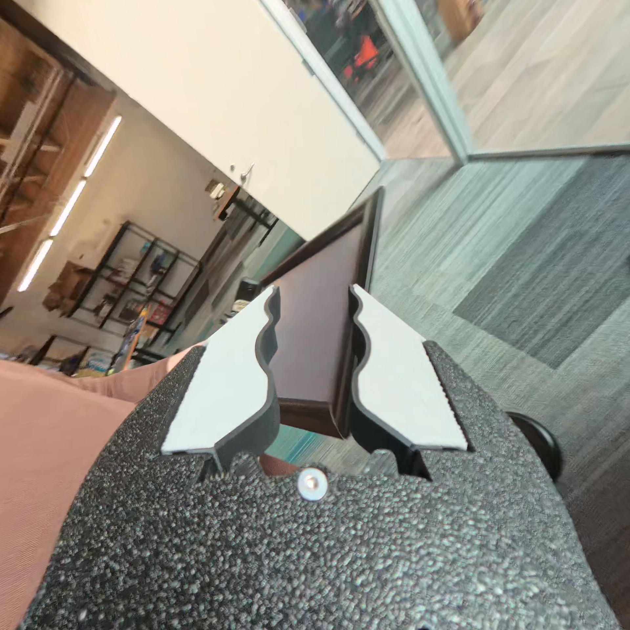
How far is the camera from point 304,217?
2389mm

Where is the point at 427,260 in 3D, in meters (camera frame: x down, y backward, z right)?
(-0.322, -1.548, 0.660)

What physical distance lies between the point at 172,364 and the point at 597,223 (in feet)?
4.996

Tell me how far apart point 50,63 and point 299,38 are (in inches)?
179.68

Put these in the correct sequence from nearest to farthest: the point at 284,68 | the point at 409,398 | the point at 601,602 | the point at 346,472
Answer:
1. the point at 601,602
2. the point at 409,398
3. the point at 346,472
4. the point at 284,68

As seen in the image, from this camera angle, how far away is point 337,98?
2077 millimetres

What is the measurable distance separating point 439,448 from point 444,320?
1386 mm

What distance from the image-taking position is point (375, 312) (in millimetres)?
111

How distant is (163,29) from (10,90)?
4.146 metres

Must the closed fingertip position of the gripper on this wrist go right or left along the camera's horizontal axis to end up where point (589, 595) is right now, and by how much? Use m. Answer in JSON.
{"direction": "right", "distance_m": 0.044}

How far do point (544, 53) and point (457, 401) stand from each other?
101.13 inches

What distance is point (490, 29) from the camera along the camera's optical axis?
6.928ft

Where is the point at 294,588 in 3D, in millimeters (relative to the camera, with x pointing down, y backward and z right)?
(41, -39, -3)

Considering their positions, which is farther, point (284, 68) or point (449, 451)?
point (284, 68)

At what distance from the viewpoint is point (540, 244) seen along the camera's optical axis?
1.138 m

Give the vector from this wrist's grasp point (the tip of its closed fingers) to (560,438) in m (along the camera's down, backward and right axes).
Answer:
(0.405, -0.682, 0.777)

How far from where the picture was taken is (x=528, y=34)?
1.766m

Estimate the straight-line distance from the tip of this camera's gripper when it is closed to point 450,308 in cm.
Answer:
133.6

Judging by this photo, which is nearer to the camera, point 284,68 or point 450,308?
point 450,308

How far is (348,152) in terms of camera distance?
2.270m

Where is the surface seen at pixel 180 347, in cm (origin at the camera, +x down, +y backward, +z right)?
(57.7, -471.9, -239.3)

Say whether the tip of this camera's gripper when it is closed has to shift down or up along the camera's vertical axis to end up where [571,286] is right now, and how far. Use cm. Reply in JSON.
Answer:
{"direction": "up", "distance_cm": 9.3}

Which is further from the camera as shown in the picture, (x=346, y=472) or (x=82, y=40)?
(x=82, y=40)

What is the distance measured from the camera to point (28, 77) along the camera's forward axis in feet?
12.259

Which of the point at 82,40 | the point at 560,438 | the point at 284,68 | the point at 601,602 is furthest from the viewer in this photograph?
the point at 284,68

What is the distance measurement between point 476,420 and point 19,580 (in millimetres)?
314

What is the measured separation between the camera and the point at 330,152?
7.282 feet
